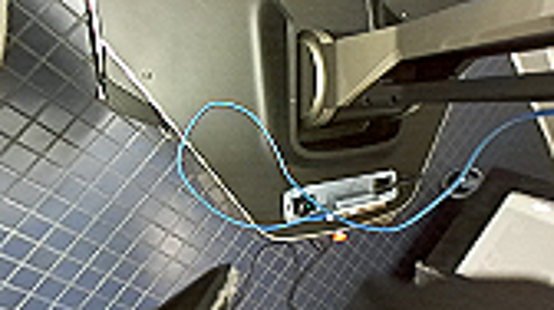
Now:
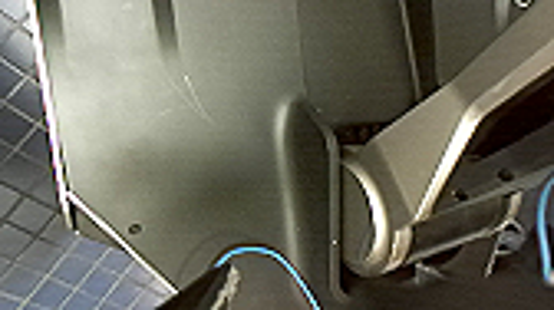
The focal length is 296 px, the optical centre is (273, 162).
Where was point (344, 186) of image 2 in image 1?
[301, 56]
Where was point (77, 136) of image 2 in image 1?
[108, 0]
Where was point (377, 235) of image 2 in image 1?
[319, 80]
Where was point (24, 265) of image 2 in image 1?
[49, 160]
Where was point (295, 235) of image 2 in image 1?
[265, 100]
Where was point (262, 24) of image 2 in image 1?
out of view
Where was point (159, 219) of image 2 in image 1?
[165, 71]
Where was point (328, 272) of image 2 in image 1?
[288, 123]
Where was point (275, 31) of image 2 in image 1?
out of view
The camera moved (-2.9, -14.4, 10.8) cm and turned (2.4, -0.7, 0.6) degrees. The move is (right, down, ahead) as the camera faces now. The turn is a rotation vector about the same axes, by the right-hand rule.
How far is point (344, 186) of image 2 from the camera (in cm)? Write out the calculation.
In image 1: (301, 56)
Lens distortion: small
With the camera's turn undone = (301, 56) rotated by (-2.4, 0.7, -0.6) degrees = (303, 69)
Parallax in y = 69 - 186 = -117 px
Pixels from centre = 69 - 162 = -93 px
Depth = (focal length × move down - pixels from centre × move ahead) / parallax = (296 × (-14.4) - (-93) × 10.8) / (-117) = (-4262.4 - (-1004.4)) / (-117) = -3258 / (-117) = 27.8 cm
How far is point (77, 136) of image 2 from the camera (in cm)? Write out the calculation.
In image 1: (108, 0)
Lens distortion: small
With the camera's turn undone = (108, 0) rotated by (-2.4, 0.7, -0.6) degrees = (115, 18)
Parallax in y = 18 - 136 = -118 px
Pixels from centre = 18 - 162 = -144 px
Depth = (focal length × move down - pixels from centre × move ahead) / parallax = (296 × (-14.4) - (-144) × 10.8) / (-118) = (-4262.4 - (-1555.2)) / (-118) = -2707.2 / (-118) = 22.9 cm
